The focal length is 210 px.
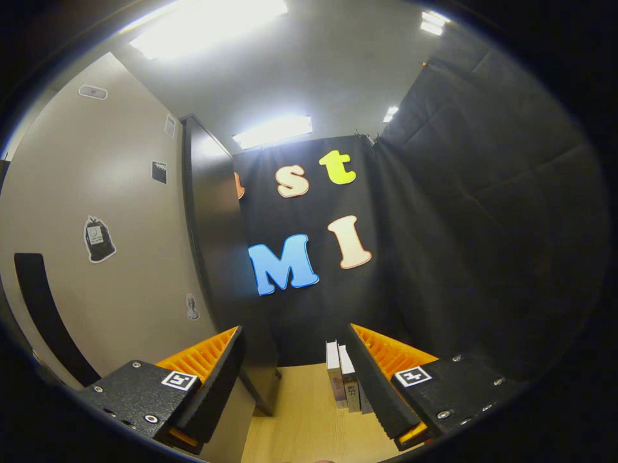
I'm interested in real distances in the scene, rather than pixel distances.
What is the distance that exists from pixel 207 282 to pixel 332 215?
0.820 meters

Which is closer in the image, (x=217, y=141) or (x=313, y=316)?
(x=217, y=141)

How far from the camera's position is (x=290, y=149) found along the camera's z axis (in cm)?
129.0

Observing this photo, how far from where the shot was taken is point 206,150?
41.7cm

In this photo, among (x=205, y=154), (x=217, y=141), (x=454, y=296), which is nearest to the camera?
(x=205, y=154)

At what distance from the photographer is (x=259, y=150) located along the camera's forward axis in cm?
131.0

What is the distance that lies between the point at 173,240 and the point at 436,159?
0.901 m

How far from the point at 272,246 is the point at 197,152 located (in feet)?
2.203

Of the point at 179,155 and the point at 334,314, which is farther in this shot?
the point at 334,314

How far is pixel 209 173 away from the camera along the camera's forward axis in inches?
16.76

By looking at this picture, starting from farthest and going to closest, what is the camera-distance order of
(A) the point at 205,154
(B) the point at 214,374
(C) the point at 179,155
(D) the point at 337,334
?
(D) the point at 337,334 > (A) the point at 205,154 > (C) the point at 179,155 > (B) the point at 214,374

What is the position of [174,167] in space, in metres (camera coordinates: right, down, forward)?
(-0.242, -0.136, 0.301)

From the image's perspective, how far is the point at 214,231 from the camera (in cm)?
40.2

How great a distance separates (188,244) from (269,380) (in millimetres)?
476

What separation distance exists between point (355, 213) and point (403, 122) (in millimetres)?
610

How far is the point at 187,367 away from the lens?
0.072 meters

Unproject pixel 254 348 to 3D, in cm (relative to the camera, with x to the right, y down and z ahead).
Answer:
(-12.9, 33.0, 41.9)

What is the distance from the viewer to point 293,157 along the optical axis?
49.23 inches

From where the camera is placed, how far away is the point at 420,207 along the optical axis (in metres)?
0.849

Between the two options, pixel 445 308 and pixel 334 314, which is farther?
pixel 334 314

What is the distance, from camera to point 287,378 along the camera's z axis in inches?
22.15

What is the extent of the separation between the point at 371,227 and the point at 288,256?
1.489ft

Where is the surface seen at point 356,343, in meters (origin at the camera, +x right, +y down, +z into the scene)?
(0.033, 0.084, 0.117)
